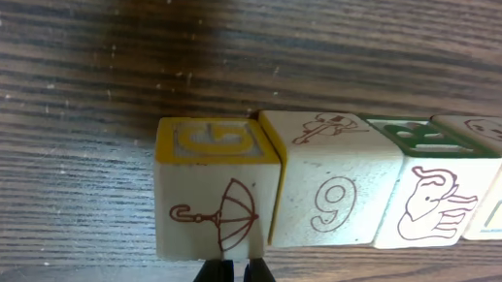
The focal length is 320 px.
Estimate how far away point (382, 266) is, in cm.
14.3
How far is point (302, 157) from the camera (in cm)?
7.4
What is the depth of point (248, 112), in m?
0.098
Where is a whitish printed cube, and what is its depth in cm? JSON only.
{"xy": [217, 176], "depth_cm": 7.3}
